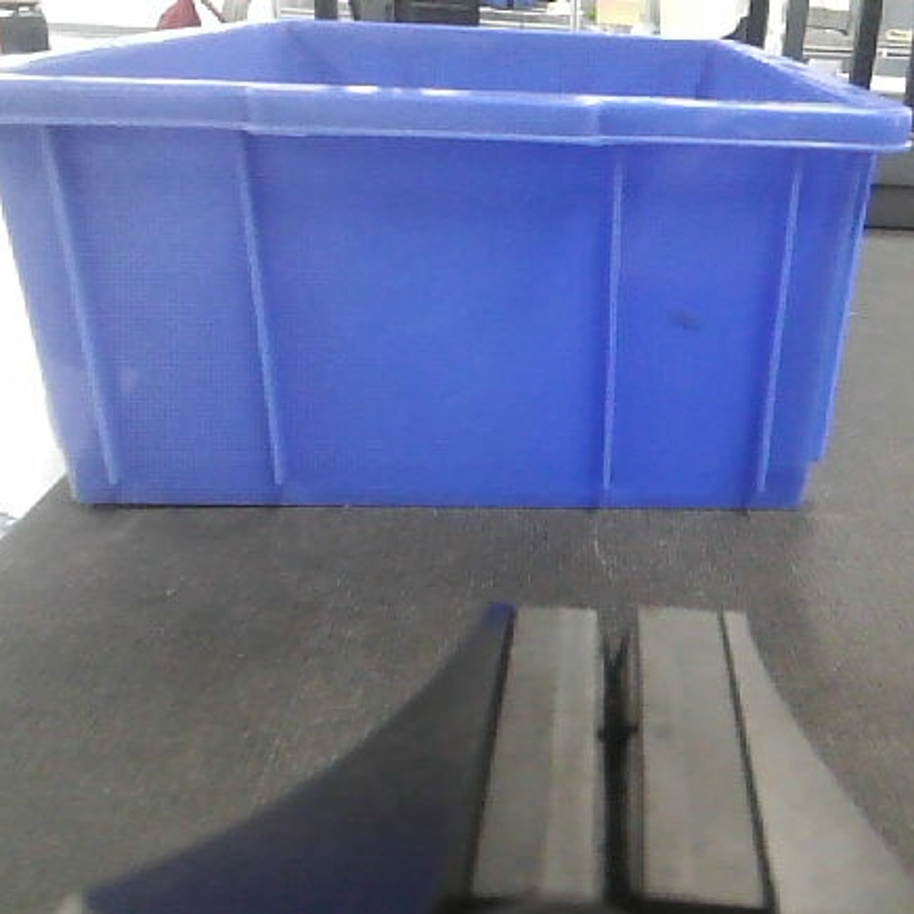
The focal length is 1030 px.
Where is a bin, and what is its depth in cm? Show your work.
Position in the image: (449, 294)
Edges: (16, 259), (857, 264)
Span in pixels = sqrt((857 - 16)^2 + (264 - 259)^2) = 841 px
Physical span: about 31.5 cm
Depth = focal length * physical span / span in pixels = 1030 * 31.5 / 841 = 38.6 cm
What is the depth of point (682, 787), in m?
0.083
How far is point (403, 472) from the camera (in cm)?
43.5
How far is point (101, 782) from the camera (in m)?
0.294
